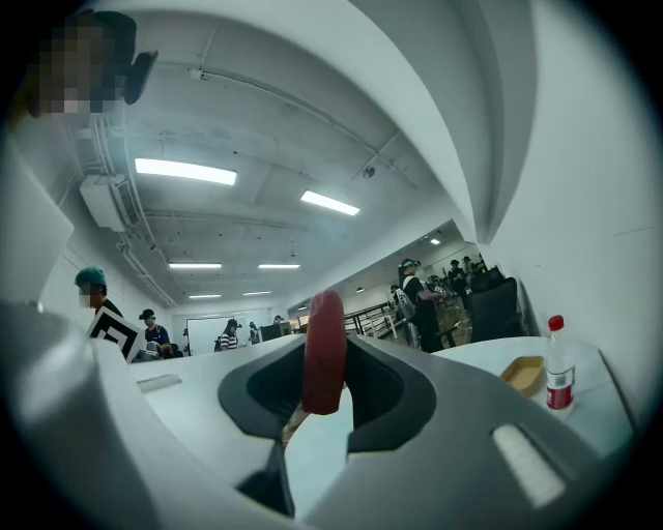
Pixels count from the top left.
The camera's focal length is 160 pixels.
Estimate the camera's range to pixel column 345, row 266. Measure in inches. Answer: 195.3 in
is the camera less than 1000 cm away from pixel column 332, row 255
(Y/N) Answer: Y
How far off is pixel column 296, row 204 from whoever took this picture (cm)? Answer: 309.4 cm
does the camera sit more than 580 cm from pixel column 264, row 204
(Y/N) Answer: N
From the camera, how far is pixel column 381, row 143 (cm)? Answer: 194.0 cm
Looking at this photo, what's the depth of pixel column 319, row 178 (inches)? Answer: 99.2 in
